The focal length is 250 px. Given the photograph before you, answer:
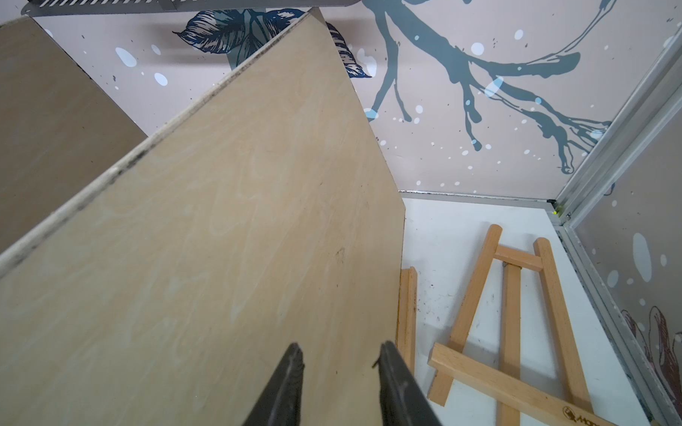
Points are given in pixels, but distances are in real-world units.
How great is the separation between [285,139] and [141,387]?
14.3cm

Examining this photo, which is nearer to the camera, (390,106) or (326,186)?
(326,186)

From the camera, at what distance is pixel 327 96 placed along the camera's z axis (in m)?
0.249

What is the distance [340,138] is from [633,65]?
1.433ft

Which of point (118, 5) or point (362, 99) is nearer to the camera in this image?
point (118, 5)

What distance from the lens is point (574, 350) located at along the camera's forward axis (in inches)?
12.33

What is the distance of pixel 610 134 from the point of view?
409 mm

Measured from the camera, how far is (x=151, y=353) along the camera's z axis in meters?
0.093

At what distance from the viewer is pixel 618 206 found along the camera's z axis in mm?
418

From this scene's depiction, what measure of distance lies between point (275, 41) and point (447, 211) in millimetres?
421

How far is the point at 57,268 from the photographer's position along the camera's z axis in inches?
3.02

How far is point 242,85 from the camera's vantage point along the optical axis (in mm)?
154

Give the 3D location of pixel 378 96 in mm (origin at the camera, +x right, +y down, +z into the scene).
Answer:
(67, -193, 447)

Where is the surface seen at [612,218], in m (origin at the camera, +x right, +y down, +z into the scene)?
(0.461, 0.009, 0.428)

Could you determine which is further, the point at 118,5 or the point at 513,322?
the point at 513,322

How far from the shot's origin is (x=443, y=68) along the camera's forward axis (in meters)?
0.399

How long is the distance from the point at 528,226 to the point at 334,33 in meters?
0.463
